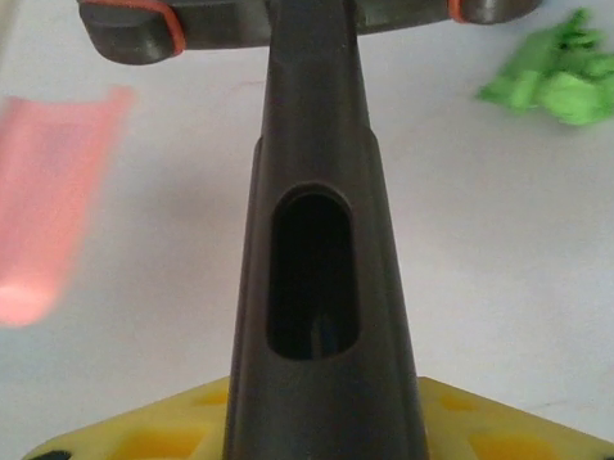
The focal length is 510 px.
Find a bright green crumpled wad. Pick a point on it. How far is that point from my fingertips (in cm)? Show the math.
Where the fingertips would meet: pixel (336, 399), depth: about 9.4 cm
Bright green crumpled wad: pixel (564, 71), depth: about 24.3 cm
Ahead = object depth - fingertip depth = 24.3 - 9.4 = 14.9 cm
Right of the fingertips: about 11.3 cm
Down from the fingertips: about -10.5 cm
Distance = sqrt(ahead^2 + right^2 + down^2) = sqrt(14.9^2 + 11.3^2 + (-10.5)^2) = 21.4 cm
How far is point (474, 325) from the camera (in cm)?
25.8
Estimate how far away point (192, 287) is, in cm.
36.1
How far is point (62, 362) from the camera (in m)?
0.41
